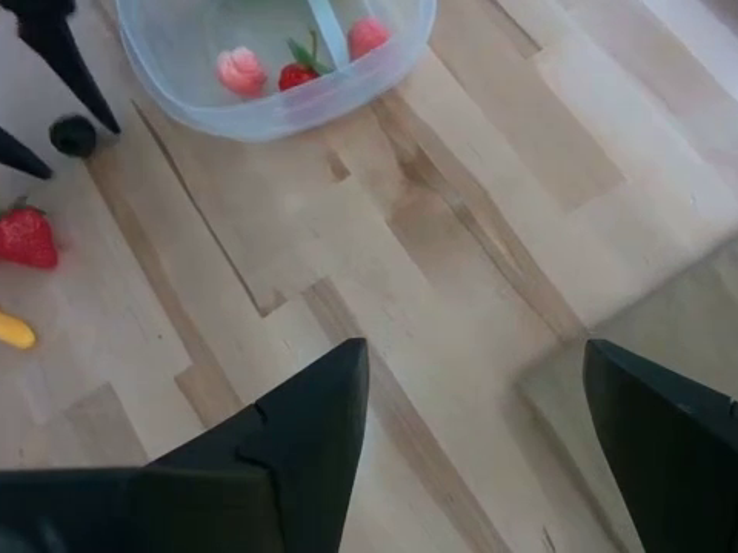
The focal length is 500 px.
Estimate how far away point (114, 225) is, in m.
0.297
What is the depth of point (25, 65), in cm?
32.7
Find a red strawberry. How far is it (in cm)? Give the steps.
Location: (16, 238)
Opposite edges: (14, 261), (28, 206)
Span in the image = √((28 - 14)² + (261 - 206)²) = 57 px
Actual span ≈ 3.1 cm
Depth = focal length × actual span / span in the image = 500 × 3.1 / 57 = 27.2 cm
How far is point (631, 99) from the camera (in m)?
0.309
